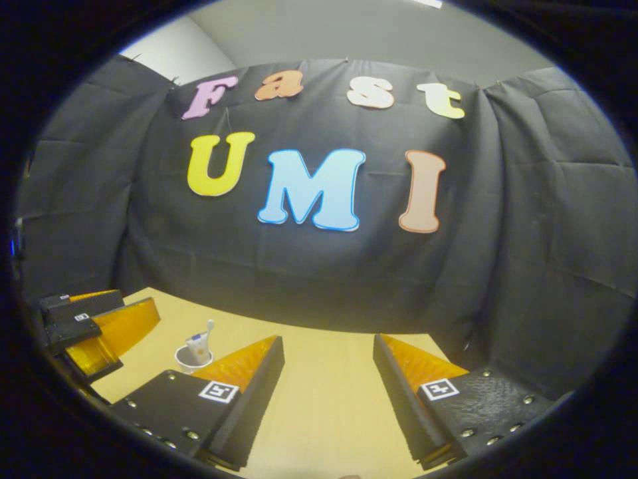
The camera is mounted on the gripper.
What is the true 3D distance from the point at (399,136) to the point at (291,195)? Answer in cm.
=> 48.0cm.
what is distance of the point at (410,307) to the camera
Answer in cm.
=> 68.6cm.
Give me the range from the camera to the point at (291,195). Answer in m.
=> 0.730m.
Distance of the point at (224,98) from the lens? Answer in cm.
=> 77.4cm.
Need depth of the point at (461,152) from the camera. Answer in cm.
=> 65.0cm.
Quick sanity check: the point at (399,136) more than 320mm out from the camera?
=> Yes.
